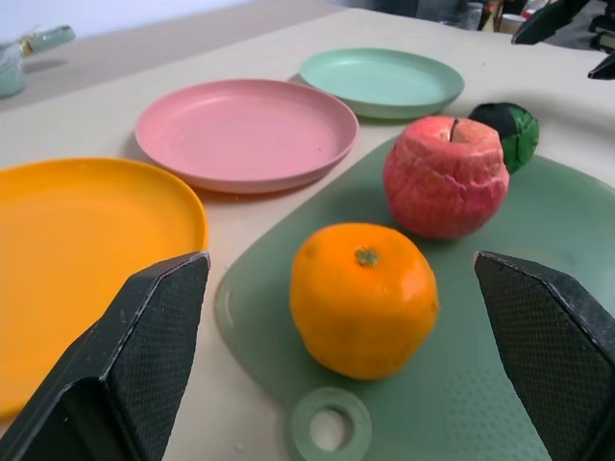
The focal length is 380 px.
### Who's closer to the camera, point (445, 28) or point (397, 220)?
point (397, 220)

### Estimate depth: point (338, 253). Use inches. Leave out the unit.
6.6

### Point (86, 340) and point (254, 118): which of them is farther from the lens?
point (254, 118)

